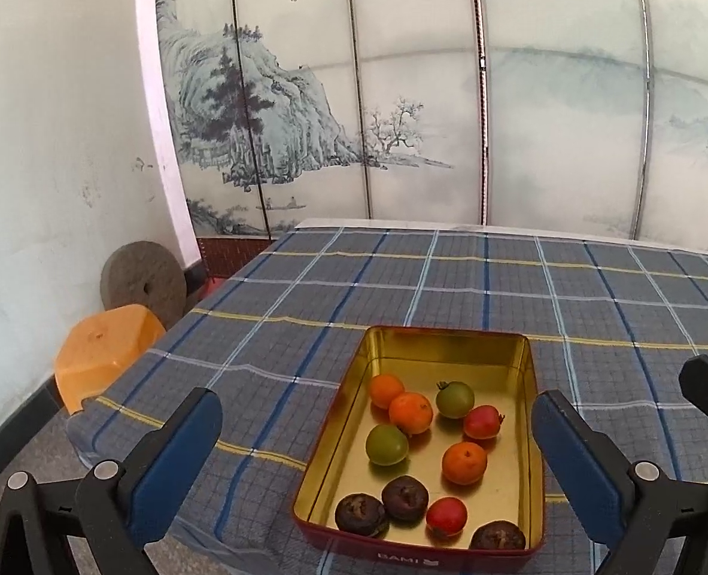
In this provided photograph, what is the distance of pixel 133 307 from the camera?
92.9cm

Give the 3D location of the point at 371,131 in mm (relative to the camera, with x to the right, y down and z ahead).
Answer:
(57, -557, 1229)

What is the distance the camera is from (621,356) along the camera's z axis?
0.358 metres

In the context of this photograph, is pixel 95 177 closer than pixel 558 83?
No

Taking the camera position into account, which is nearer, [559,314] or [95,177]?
[559,314]

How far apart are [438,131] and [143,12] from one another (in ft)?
5.183

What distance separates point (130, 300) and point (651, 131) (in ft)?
6.739

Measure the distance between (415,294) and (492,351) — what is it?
0.183 meters

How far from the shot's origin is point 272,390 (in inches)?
15.62

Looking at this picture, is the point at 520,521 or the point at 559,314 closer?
the point at 520,521

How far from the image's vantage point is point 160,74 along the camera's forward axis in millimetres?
1372

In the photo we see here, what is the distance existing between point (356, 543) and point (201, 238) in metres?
1.853

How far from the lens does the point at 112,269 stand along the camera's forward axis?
1.380 metres

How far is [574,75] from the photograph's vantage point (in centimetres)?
74.0

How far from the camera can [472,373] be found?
1.260 feet

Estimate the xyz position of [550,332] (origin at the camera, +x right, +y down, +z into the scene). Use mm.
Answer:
(251, 59, 422)

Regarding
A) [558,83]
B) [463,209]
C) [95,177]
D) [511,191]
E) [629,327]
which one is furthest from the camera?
[95,177]

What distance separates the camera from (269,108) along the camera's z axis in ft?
4.343

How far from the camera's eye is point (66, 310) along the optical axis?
123.5 centimetres

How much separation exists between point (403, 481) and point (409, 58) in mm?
1141

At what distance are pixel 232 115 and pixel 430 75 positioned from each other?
33.93 inches

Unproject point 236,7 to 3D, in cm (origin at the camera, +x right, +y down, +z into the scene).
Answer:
(-49.8, -112.7, 111.6)

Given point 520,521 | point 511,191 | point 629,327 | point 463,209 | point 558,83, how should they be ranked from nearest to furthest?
point 520,521 < point 629,327 < point 558,83 < point 511,191 < point 463,209
